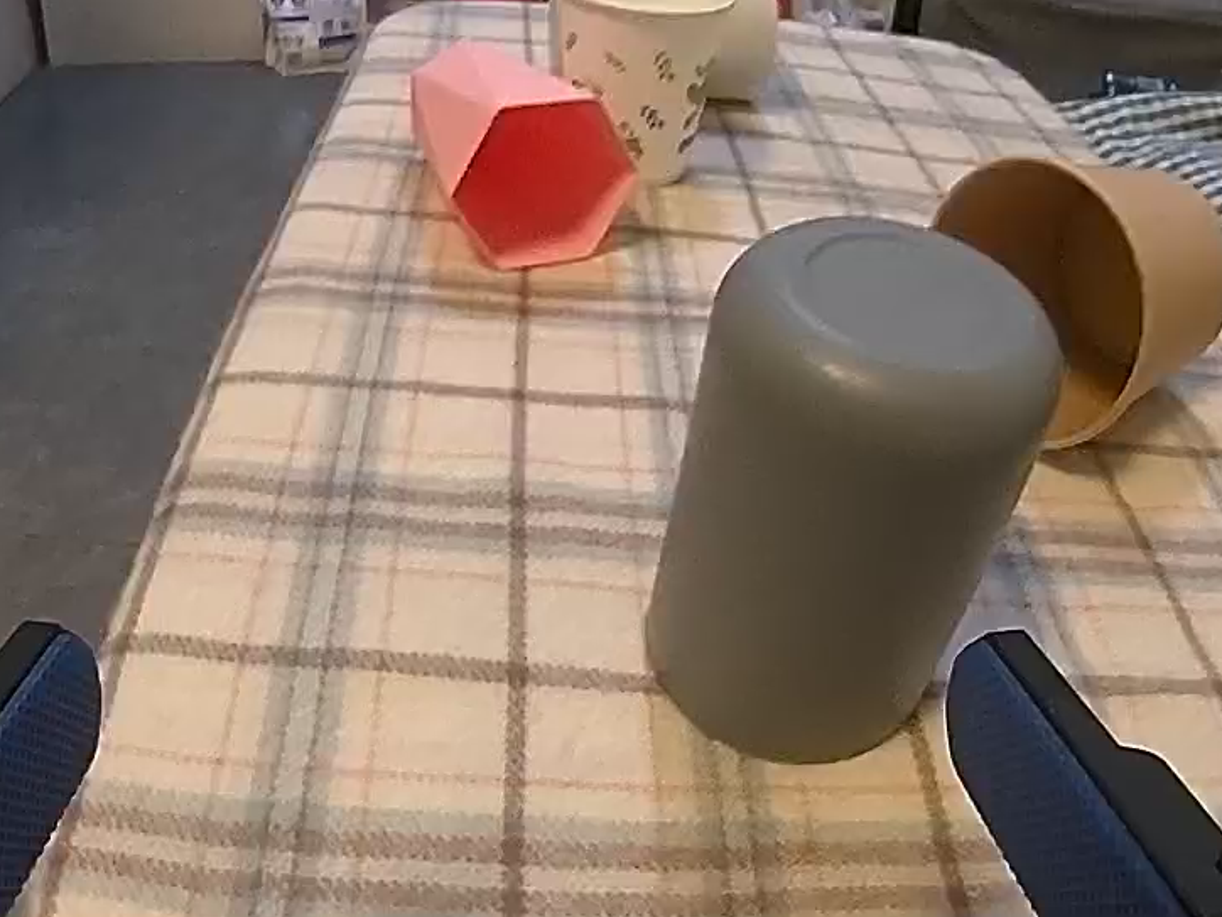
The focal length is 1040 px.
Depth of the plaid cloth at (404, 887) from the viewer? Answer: The plaid cloth at (404, 887) sits about 18.3 centimeters away.
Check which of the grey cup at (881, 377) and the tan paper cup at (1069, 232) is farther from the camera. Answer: The tan paper cup is further.
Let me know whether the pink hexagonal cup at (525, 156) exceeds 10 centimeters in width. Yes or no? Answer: No.
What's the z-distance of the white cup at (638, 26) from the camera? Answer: About 37.6 centimeters from the camera.
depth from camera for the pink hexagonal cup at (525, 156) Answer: About 34.6 centimeters from the camera.
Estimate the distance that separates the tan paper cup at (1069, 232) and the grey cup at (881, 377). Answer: The distance is about 22.4 centimeters.
